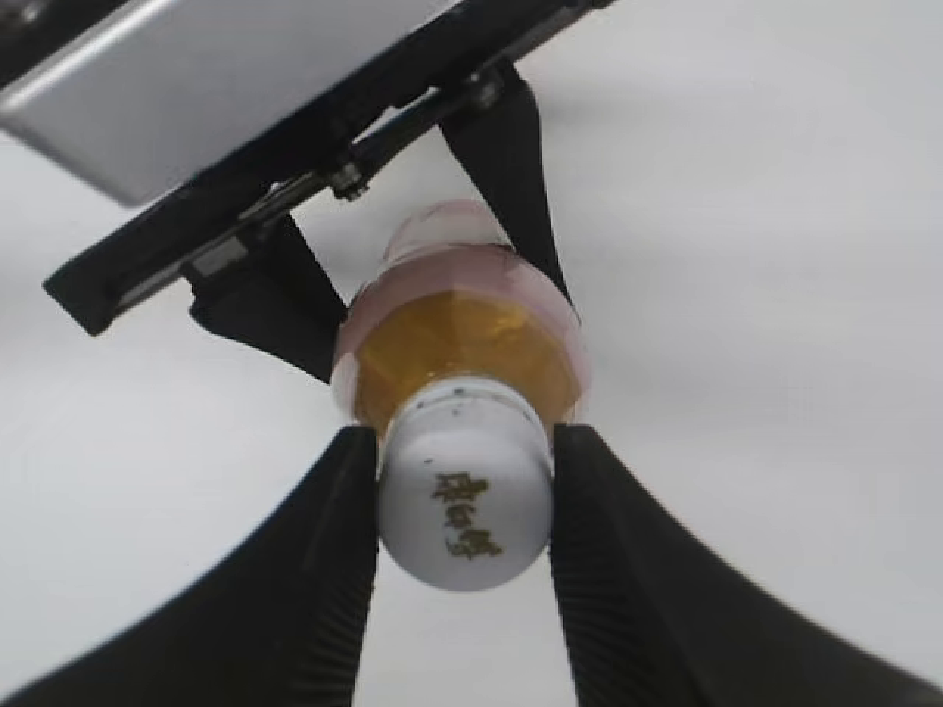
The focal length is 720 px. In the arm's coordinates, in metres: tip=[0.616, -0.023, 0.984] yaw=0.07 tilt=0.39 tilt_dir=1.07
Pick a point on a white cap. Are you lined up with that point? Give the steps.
White cap: at (464, 501)
Where the gripper would land: (468, 478)
Gap right in the image ~ -0.003 m
Gap up in the image ~ 0.000 m
Image right, in the arm's axes = (cos(yaw), sin(yaw)) = (cos(0.07), sin(0.07)) = (0.998, 0.070)
Image up, in the arm's axes = (-sin(yaw), cos(yaw)) = (-0.070, 0.998)
Move = gap right * image right + gap up * image up = -0.003 * (0.998, 0.070) + 0.000 * (-0.070, 0.998) = (-0.003, 0.000) m
New position = tip + move = (0.616, -0.023) + (-0.003, 0.000) = (0.613, -0.023) m
Distance to move = sqrt((-0.003)**2 + 0.000**2) = 0.003 m
Lined up (within 0.02 m)? 0.003 < 0.02, so yes
